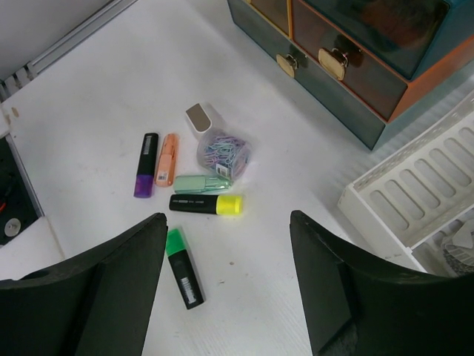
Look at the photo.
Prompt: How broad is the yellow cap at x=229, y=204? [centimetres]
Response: About 3.4 centimetres

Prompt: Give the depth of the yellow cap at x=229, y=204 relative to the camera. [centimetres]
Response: About 39.4 centimetres

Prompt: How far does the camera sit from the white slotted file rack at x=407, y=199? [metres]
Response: About 0.359 metres

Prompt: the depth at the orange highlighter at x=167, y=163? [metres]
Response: About 0.438 metres

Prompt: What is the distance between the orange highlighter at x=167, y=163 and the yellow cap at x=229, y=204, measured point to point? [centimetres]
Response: About 12.0 centimetres

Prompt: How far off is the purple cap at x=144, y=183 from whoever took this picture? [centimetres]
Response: About 43.4 centimetres

